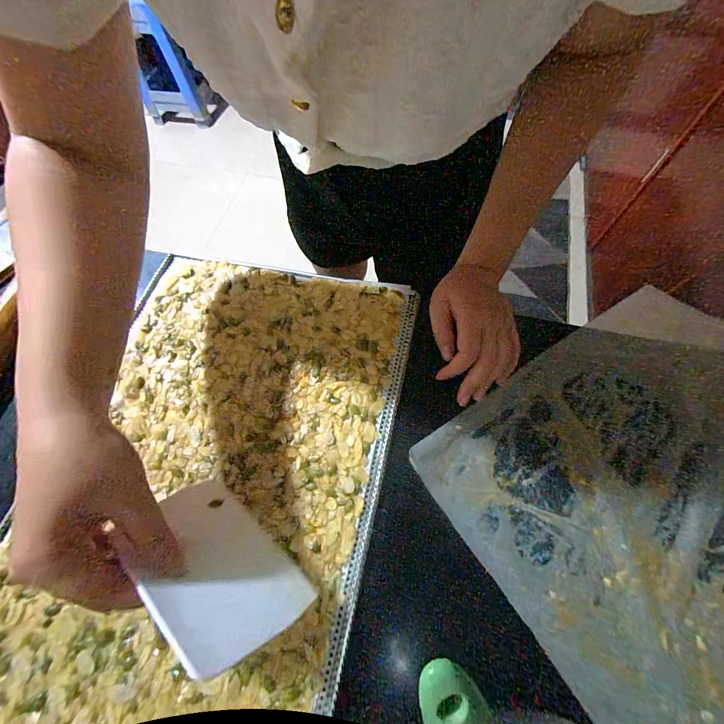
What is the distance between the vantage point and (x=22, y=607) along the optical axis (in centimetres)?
26.6

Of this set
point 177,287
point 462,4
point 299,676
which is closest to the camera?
point 462,4

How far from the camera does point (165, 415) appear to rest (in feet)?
1.076

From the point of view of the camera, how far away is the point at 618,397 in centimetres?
32.6

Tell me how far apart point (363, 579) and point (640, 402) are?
31.6cm

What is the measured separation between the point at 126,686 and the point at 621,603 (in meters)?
0.382

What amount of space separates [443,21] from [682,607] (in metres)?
0.424

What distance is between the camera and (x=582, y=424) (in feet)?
1.035

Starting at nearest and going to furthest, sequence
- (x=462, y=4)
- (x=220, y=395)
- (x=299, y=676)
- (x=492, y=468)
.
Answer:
1. (x=462, y=4)
2. (x=299, y=676)
3. (x=492, y=468)
4. (x=220, y=395)

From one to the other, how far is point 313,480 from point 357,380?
10.5 centimetres

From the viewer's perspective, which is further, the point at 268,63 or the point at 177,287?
the point at 177,287

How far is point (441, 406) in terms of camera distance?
32.0cm

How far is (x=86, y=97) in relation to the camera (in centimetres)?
22.8

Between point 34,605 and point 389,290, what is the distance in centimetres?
42.6

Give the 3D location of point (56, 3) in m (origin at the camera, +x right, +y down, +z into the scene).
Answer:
(-0.168, -0.197, 0.178)

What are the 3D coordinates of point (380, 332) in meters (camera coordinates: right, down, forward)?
(0.020, -0.033, 0.357)

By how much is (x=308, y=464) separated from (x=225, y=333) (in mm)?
174

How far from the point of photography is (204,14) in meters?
0.181

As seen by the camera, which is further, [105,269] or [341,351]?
[341,351]

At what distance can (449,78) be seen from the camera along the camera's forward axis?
0.622 feet

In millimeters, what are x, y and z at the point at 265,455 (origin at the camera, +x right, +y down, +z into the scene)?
(-92, 89, 309)

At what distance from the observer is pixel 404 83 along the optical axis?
0.195 meters

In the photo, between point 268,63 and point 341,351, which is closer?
point 268,63
